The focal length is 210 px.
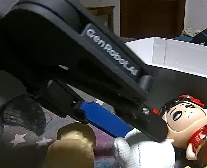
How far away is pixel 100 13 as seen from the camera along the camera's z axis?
2.534 meters

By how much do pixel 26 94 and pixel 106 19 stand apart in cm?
283.5

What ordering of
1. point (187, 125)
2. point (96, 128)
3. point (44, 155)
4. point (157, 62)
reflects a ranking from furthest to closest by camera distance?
point (157, 62) → point (96, 128) → point (44, 155) → point (187, 125)

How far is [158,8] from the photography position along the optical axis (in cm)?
243.7

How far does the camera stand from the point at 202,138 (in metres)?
0.181

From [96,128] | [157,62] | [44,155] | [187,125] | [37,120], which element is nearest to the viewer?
[37,120]

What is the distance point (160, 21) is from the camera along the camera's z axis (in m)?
2.471

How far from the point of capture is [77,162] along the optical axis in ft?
0.607

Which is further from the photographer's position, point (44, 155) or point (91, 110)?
point (44, 155)

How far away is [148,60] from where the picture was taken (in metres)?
0.489

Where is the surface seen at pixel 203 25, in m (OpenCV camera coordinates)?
(1.012, -0.668, 1.942)

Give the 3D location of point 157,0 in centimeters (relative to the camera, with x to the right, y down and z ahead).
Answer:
(62.5, -109.2, 240.3)

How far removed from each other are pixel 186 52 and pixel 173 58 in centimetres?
3.8

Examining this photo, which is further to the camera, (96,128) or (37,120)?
(96,128)

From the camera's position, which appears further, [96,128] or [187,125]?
[96,128]

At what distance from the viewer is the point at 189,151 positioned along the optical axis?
186mm

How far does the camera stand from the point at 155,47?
1.576 feet

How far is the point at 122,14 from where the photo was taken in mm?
2608

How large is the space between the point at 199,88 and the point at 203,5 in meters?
2.050

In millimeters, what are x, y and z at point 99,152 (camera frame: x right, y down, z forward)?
(-6, 81, 236)

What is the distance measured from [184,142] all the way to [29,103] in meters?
0.160

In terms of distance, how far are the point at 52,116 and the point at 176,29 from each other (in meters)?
2.359

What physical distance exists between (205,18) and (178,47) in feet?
5.950
